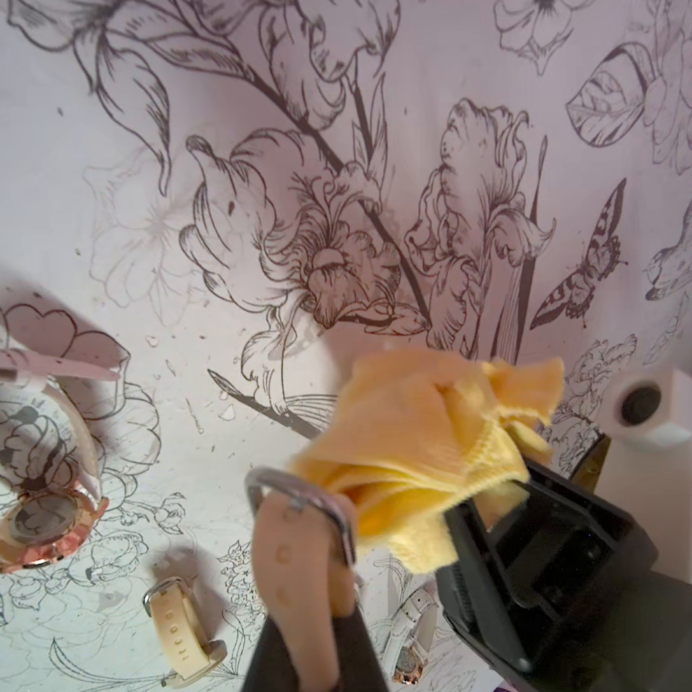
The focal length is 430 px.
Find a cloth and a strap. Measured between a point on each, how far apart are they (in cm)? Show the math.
Cloth: pixel (428, 439), depth ≈ 13.4 cm
Strap: pixel (20, 368), depth ≈ 12.4 cm
Difference across the image ≈ 12.2 cm
Depth difference = 13.4 - 12.4 = 1.0 cm
Total distance = √(difference across the image² + depth difference²) = √(12.2² + 1.0²) = 12.2 cm
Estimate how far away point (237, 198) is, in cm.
15.4
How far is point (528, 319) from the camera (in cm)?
27.4
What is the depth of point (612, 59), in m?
0.214
